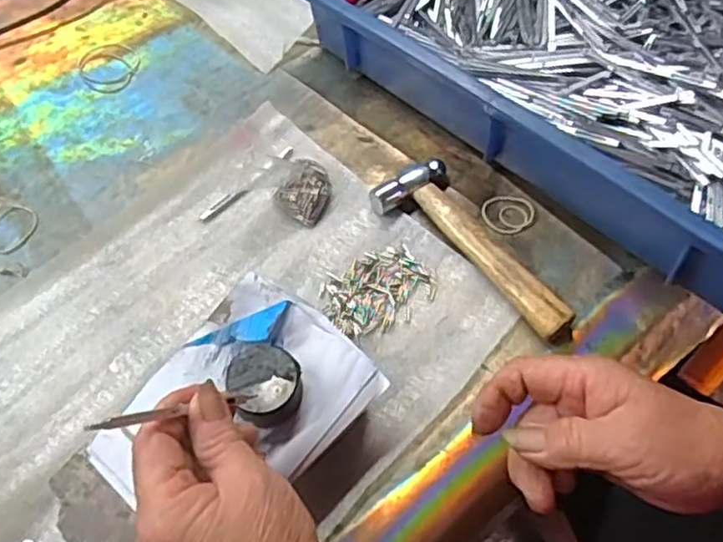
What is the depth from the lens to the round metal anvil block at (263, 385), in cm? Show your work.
Edge pixels: (264, 342), (264, 429)
Real size across the line of sight ~ 4.7 cm
Apparent size = 429 - 342 = 87 px
Focal length ~ 670 px
Depth = focal length * real size / apparent size = 670 * 4.7 / 87 = 36.2 cm
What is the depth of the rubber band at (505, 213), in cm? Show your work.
Edge pixels: (480, 216), (537, 216)
Real size across the line of sight ~ 4.1 cm
Apparent size = 537 - 480 = 57 px
Depth = focal length * real size / apparent size = 670 * 4.1 / 57 = 48.2 cm
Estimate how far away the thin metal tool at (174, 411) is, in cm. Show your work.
Edge pixels: (85, 429), (256, 395)
Real size across the line of sight ~ 7.9 cm
Apparent size = sqrt((256 - 85)**2 + (429 - 395)**2) = 174 px
Depth = focal length * real size / apparent size = 670 * 7.9 / 174 = 30.4 cm
